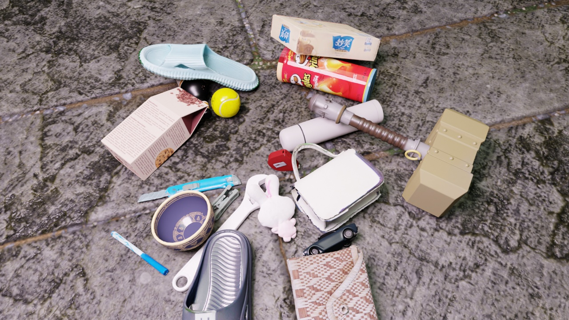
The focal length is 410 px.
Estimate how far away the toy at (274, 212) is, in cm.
75.9
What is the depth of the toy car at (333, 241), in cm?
72.0
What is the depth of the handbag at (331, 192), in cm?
78.0
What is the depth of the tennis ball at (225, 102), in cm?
91.1
